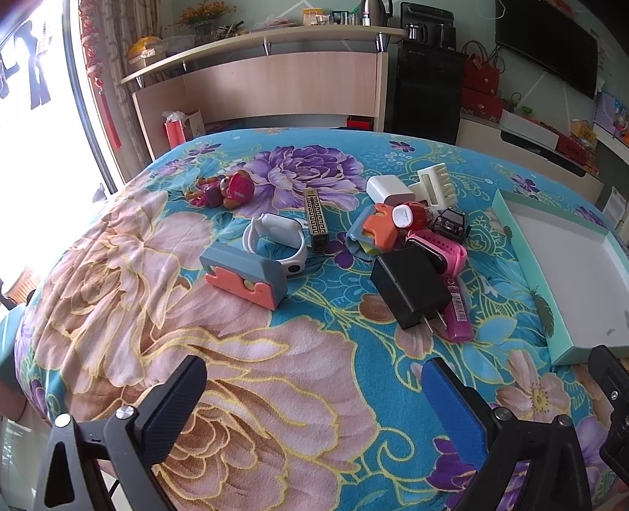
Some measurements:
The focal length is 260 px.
For the grey-and-coral block at (244,276) versus the patterned gold-and-black bar at (317,223), the deeper object is the patterned gold-and-black bar.
The actual distance between the white cap at (411,215) and the grey-and-coral block at (244,276) is close to 149 mm.
Comparing how far the black plug adapter at (411,286) and the white smartwatch at (276,237) are from the camera, the farther is the white smartwatch.
Seen from the camera, the flowered blanket at (232,389) lies at a depth of 143 mm.
Checking the barcode at (459,312) against the cream comb-like clip at (432,185), the one with less depth is the barcode.
Out of the white charger block at (385,190) and the white cap at (411,215), closest to the camera is the white cap.
The surface at (435,101) has a depth from the camera of 1032 mm.
In the real scene, the white smartwatch at (276,237) and the cream comb-like clip at (432,185) are separated by 193 mm, point to point.
